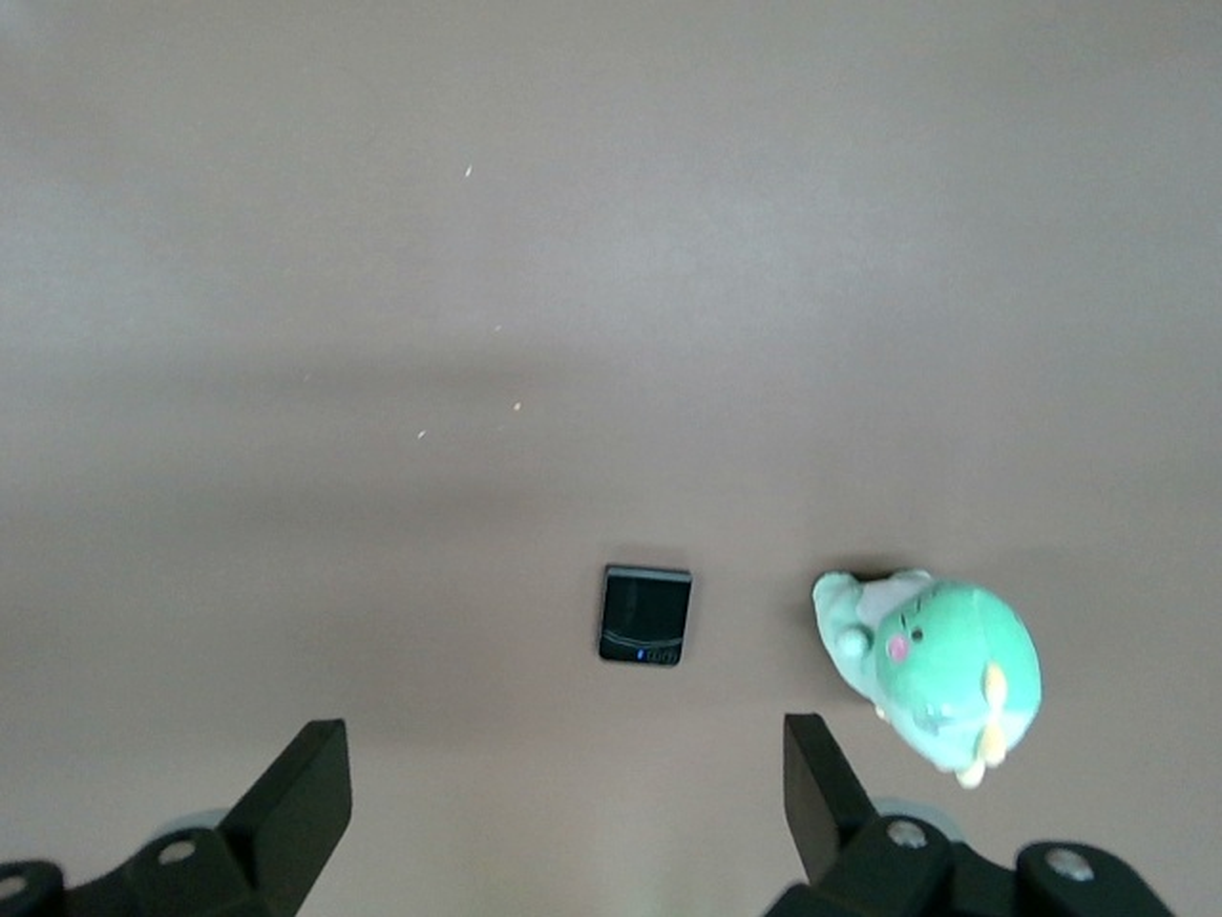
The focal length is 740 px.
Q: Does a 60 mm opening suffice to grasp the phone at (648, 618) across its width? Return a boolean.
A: false
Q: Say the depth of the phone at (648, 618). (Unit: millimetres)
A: 624
